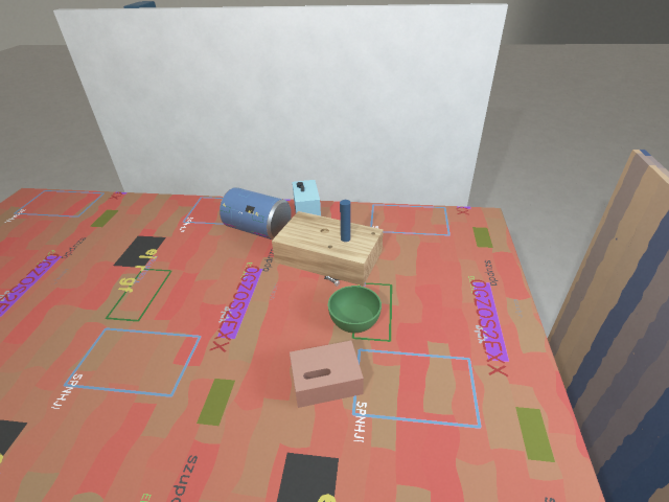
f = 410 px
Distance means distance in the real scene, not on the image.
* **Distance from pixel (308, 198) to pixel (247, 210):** 11.4 centimeters
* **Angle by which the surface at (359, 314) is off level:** 0 deg
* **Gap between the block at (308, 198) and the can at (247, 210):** 0.9 centimeters
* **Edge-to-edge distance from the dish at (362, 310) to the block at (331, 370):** 2.8 centimeters
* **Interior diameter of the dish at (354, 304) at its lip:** 6.9 centimeters
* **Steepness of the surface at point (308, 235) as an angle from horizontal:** 0 deg
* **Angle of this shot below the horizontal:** 38 deg
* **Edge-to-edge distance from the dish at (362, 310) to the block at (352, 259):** 3.3 centimeters
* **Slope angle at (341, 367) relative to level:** 0 deg
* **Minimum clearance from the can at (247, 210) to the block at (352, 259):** 1.9 centimeters
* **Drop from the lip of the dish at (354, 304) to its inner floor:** 2.7 centimeters
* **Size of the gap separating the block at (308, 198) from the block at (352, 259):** 1.7 centimeters
